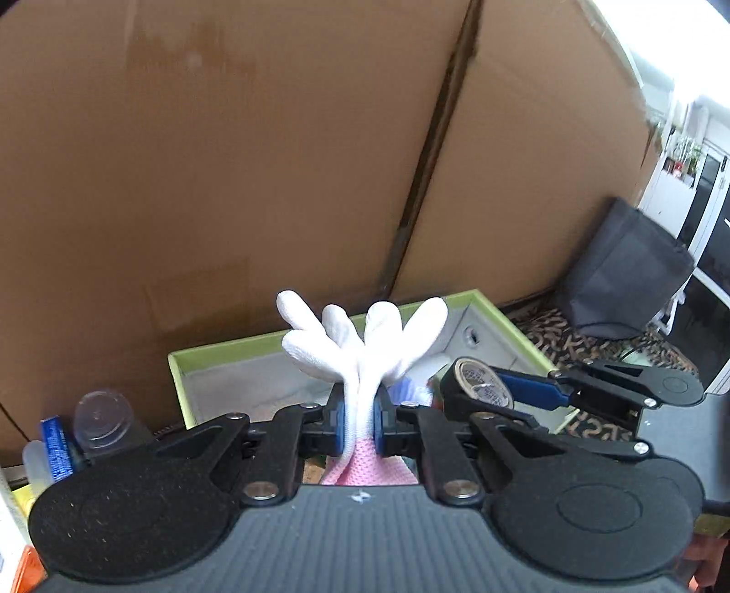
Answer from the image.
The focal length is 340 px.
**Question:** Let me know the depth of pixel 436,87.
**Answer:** The depth is 18.6 cm.

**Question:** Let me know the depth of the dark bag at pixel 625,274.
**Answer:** The depth is 43.3 cm.

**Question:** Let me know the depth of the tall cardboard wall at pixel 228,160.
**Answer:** The depth is 14.7 cm.

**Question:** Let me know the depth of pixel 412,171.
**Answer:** The depth is 22.4 cm.

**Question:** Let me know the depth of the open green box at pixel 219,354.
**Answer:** The depth is 20.0 cm.

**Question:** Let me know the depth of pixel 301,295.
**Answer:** The depth is 23.6 cm.

